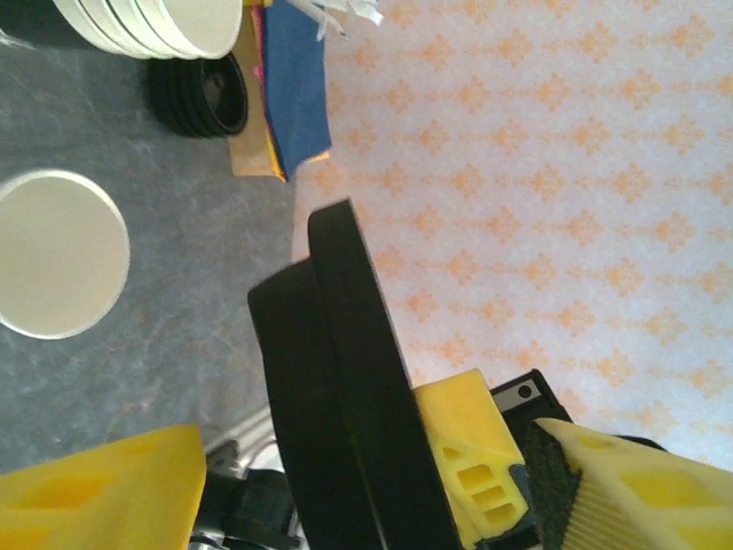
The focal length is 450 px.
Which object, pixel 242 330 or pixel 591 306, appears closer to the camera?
pixel 242 330

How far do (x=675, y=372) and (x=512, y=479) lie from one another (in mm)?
688

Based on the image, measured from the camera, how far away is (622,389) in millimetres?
696

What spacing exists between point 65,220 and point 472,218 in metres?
0.616

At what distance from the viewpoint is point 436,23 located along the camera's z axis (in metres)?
0.752

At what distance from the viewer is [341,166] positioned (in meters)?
0.805

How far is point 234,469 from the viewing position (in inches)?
24.38

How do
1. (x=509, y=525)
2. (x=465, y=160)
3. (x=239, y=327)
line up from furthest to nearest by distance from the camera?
(x=465, y=160)
(x=239, y=327)
(x=509, y=525)

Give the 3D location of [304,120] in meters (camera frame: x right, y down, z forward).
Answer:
(-0.078, -0.214, 0.619)

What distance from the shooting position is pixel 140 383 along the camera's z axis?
1.465ft

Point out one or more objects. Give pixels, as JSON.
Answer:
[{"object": "lid", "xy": [344, 390]}]

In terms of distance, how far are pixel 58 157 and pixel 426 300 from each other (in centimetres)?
56.6

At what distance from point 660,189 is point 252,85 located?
0.602m

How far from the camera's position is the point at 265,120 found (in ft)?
1.726

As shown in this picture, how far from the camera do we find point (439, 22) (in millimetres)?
751

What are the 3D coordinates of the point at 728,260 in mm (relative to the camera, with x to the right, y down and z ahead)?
(535, -22, 649)

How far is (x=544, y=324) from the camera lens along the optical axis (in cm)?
72.3

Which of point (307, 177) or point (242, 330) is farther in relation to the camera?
point (307, 177)
